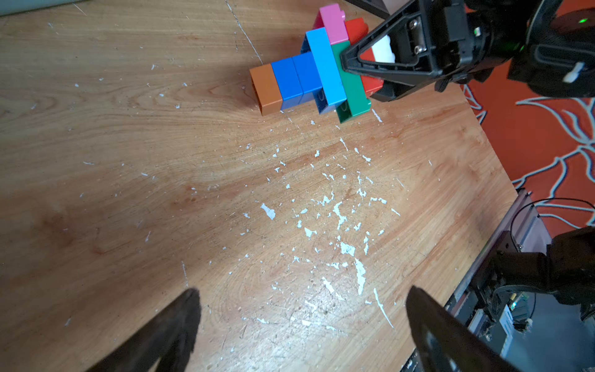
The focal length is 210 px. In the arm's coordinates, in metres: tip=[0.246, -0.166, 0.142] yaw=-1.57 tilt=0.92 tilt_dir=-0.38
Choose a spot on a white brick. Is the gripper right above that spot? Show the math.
White brick: at (383, 51)
Where the gripper would land: (243, 279)
Error right in the picture ≈ 0.099 m
Error up in the picture ≈ 0.204 m
Picture right, in the arm's axes = (cos(yaw), sin(yaw)) = (cos(-1.57), sin(-1.57)) = (0.001, -1.000)
Picture up, in the arm's axes = (-sin(yaw), cos(yaw)) = (1.000, 0.001)
Move = error right · picture right + error up · picture up = 0.099 · (0.001, -1.000) + 0.204 · (1.000, 0.001) = (0.204, -0.099) m
Goal = tip + move = (0.246, -0.166) + (0.204, -0.099) = (0.450, -0.265) m
Length of the move = √(0.204² + (-0.099)²) = 0.227 m
Lined up (within 0.02 m)? 0.227 ≥ 0.02, so no
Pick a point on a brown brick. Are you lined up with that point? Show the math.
Brown brick: at (265, 88)
Where the gripper would land: (243, 279)
Error right in the picture ≈ -0.009 m, after correcting for the viewing angle (in raw pixels, the point is right of the landing spot)
Error up in the picture ≈ 0.157 m
Picture right, in the arm's axes = (cos(yaw), sin(yaw)) = (cos(-1.57), sin(-1.57)) = (0.001, -1.000)
Picture up, in the arm's axes = (-sin(yaw), cos(yaw)) = (1.000, 0.001)
Move = error right · picture right + error up · picture up = -0.009 · (0.001, -1.000) + 0.157 · (1.000, 0.001) = (0.157, 0.009) m
Goal = tip + move = (0.246, -0.166) + (0.157, 0.009) = (0.403, -0.157) m
Length of the move = √(0.157² + 0.009²) = 0.157 m
Lined up (within 0.02 m)? 0.157 ≥ 0.02, so no
